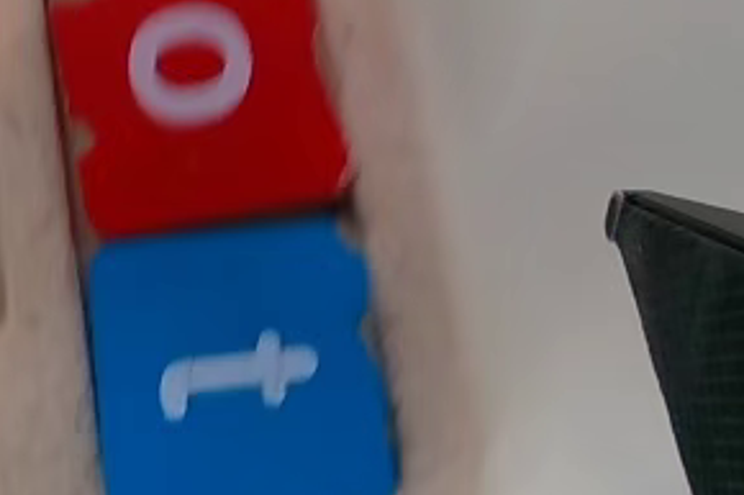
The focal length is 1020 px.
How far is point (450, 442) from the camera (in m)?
0.108
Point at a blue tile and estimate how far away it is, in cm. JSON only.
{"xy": [242, 391], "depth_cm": 10.2}
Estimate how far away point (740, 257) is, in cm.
8.0
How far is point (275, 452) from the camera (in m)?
0.100
